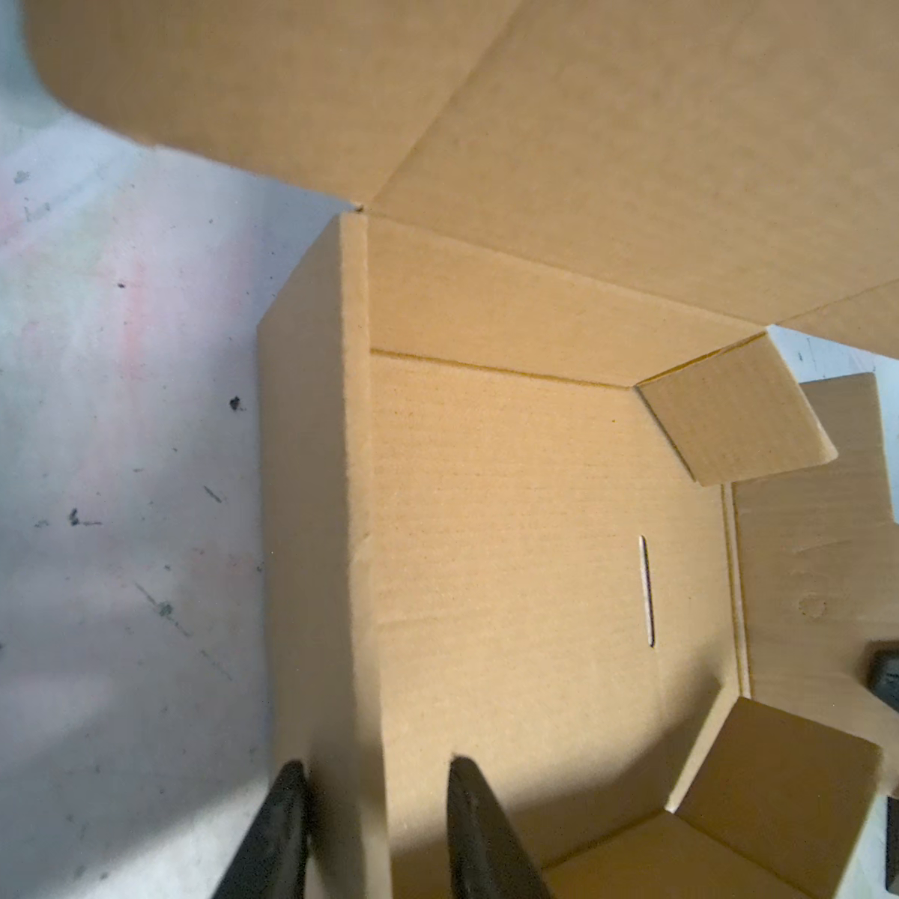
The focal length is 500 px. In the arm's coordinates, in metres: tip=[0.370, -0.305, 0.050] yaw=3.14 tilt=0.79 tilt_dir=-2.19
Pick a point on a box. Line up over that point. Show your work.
Box: pixel (533, 545)
Going straight down, the gripper lands at: (311, 719)
Error right in the image ≈ 0.077 m
Error up in the image ≈ 0.040 m
Image right, in the arm's axes = (cos(yaw), sin(yaw)) = (cos(3.14), sin(3.14)) = (-1.000, 0.002)
Image up, in the arm's axes = (-sin(yaw), cos(yaw)) = (-0.002, -1.000)
Move = error right × image right + error up × image up = 0.077 × (-1.000, 0.002) + 0.040 × (-0.002, -1.000) = (-0.077, -0.040) m
Goal = tip + move = (0.370, -0.305) + (-0.077, -0.040) = (0.293, -0.345) m
Distance to move = √((-0.077)² + (-0.040)²) = 0.087 m
Lined up before moving (within 0.02 m)? 0.087 ≥ 0.02, so no
